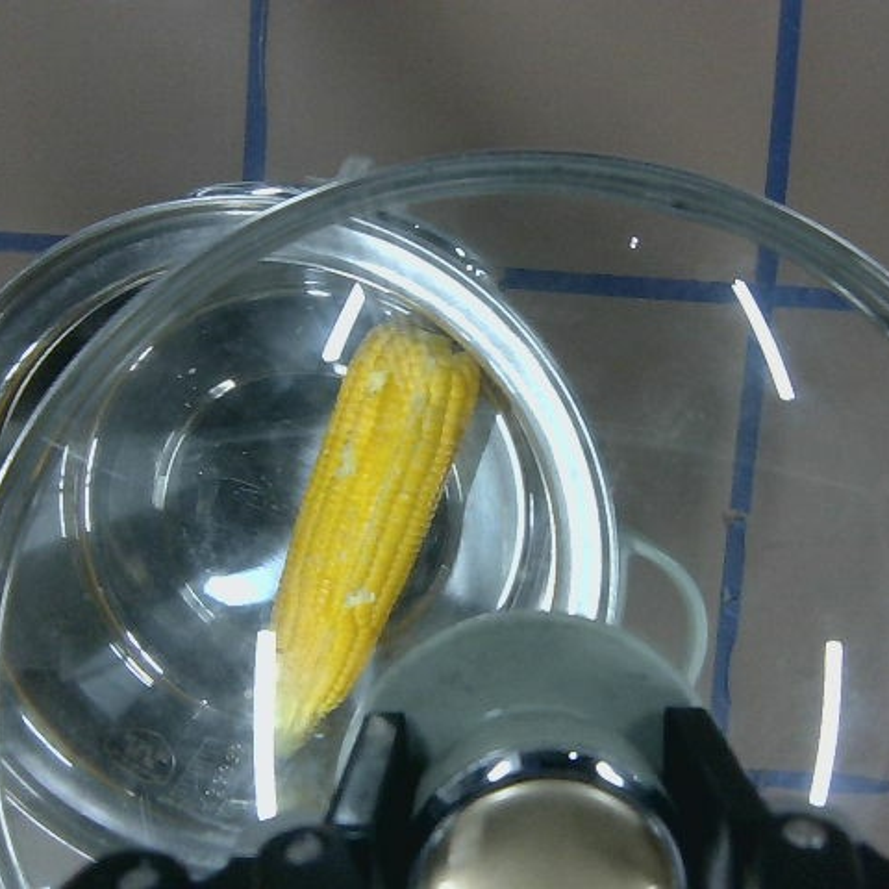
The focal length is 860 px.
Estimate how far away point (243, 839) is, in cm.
32.1
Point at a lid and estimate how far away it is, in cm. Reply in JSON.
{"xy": [821, 476], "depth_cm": 41.2}
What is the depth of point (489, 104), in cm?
39.4
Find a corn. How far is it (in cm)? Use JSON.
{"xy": [410, 389], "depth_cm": 31.2}
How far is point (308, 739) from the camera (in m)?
0.345
